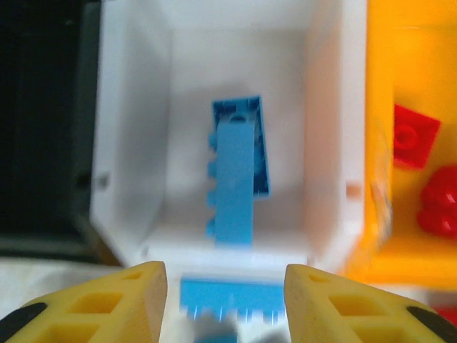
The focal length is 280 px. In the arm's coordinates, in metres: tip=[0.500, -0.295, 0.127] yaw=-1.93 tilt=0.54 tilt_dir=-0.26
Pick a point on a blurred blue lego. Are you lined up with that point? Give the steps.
Blurred blue lego: at (230, 299)
Spot straight below the gripper: (231, 249)
Error right in the picture ~ -0.002 m
Error up in the picture ~ -0.035 m
Picture right, in the arm's axes = (cos(yaw), sin(yaw)) = (cos(-1.93), sin(-1.93)) = (-0.352, -0.936)
Picture up, in the arm's axes = (-sin(yaw), cos(yaw)) = (0.936, -0.352)
Move = error right * picture right + error up * picture up = -0.002 * (-0.352, -0.936) + (-0.035) * (0.936, -0.352) = (-0.032, 0.014) m
New position = tip + move = (0.500, -0.295) + (-0.032, 0.014) = (0.468, -0.281) m
Length of the move = sqrt((-0.032)**2 + 0.014**2) = 0.035 m
Lined up (within 0.02 m)? 0.035 >= 0.02, so no
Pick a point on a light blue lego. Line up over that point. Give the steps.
Light blue lego: at (239, 171)
Spot straight below the gripper: (231, 249)
Error right in the picture ~ 0.005 m
Error up in the picture ~ 0.039 m
Picture right, in the arm's axes = (cos(yaw), sin(yaw)) = (cos(-1.93), sin(-1.93)) = (-0.352, -0.936)
Picture up, in the arm's axes = (-sin(yaw), cos(yaw)) = (0.936, -0.352)
Move = error right * picture right + error up * picture up = 0.005 * (-0.352, -0.936) + 0.039 * (0.936, -0.352) = (0.035, -0.018) m
New position = tip + move = (0.500, -0.295) + (0.035, -0.018) = (0.535, -0.313) m
Length of the move = sqrt(0.035**2 + (-0.018)**2) = 0.039 m
Lined up before moving (within 0.02 m)? 0.039 >= 0.02, so no
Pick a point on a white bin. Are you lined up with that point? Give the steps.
White bin: at (128, 164)
Spot straight below the gripper: (231, 249)
Error right in the picture ~ -0.052 m
Error up in the picture ~ 0.042 m
Picture right, in the arm's axes = (cos(yaw), sin(yaw)) = (cos(-1.93), sin(-1.93)) = (-0.352, -0.936)
Picture up, in the arm's axes = (-sin(yaw), cos(yaw)) = (0.936, -0.352)
Move = error right * picture right + error up * picture up = -0.052 * (-0.352, -0.936) + 0.042 * (0.936, -0.352) = (0.058, 0.034) m
New position = tip + move = (0.500, -0.295) + (0.058, 0.034) = (0.558, -0.261) m
Length of the move = sqrt(0.058**2 + 0.034**2) = 0.067 m
Lined up (within 0.02 m)? 0.067 >= 0.02, so no
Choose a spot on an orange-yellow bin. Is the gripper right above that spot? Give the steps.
Orange-yellow bin: at (378, 64)
Spot straight below the gripper: (231, 249)
Error right in the picture ~ 0.063 m
Error up in the picture ~ 0.082 m
Picture right, in the arm's axes = (cos(yaw), sin(yaw)) = (cos(-1.93), sin(-1.93)) = (-0.352, -0.936)
Picture up, in the arm's axes = (-sin(yaw), cos(yaw)) = (0.936, -0.352)
Move = error right * picture right + error up * picture up = 0.063 * (-0.352, -0.936) + 0.082 * (0.936, -0.352) = (0.055, -0.088) m
New position = tip + move = (0.500, -0.295) + (0.055, -0.088) = (0.555, -0.383) m
Length of the move = sqrt(0.055**2 + (-0.088)**2) = 0.104 m
Lined up (within 0.02 m)? 0.104 >= 0.02, so no
